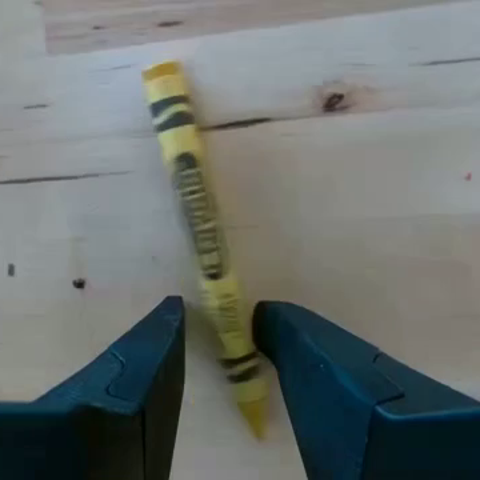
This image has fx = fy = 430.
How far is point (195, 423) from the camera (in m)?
0.107
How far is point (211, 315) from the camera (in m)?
0.096
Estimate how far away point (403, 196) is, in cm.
8.7
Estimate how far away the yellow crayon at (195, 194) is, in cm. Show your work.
Real size ≈ 8.6 cm
Endpoints: (160, 62), (260, 436)
Apparent size = √((260 − 160)² + (436 − 62)²) = 387 px
Distance from the camera = focal length × real size / apparent size = 430 × 8.6 / 387 = 9.6 cm
